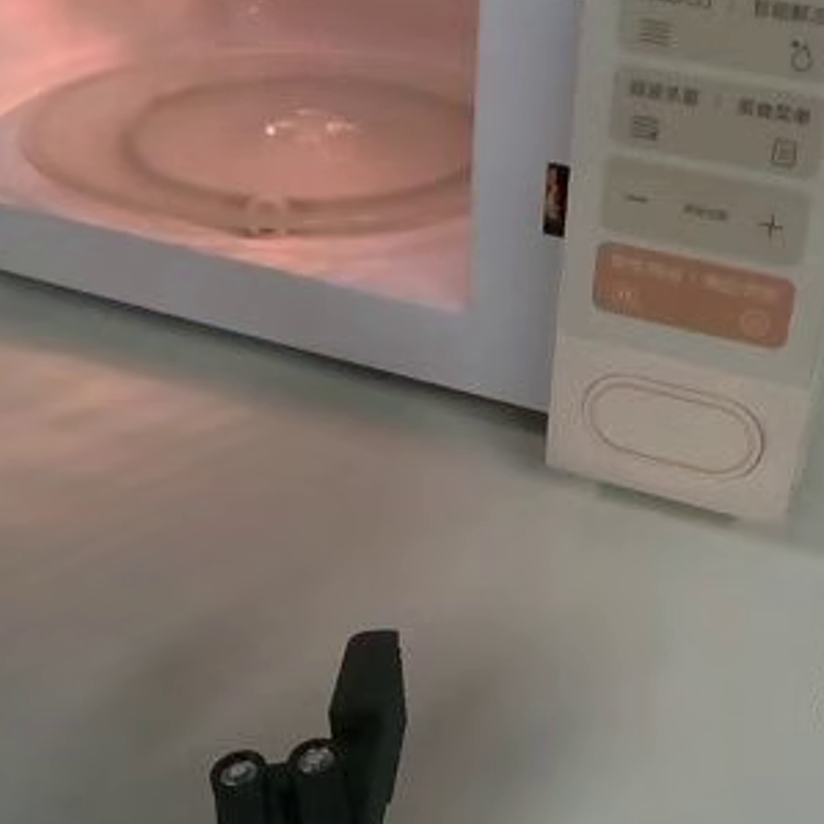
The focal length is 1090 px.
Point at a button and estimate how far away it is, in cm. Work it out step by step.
Location: (682, 428)
Opposite edges: (586, 401), (762, 450)
Apparent size = √((762 - 586)² + (450 - 401)²) = 183 px
Actual size ≈ 5.7 cm
Distance from the camera = focal length × actual size / apparent size = 1090 × 5.7 / 183 = 34.0 cm
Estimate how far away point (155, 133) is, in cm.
50.6
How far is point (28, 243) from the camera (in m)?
0.437
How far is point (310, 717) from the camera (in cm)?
28.5
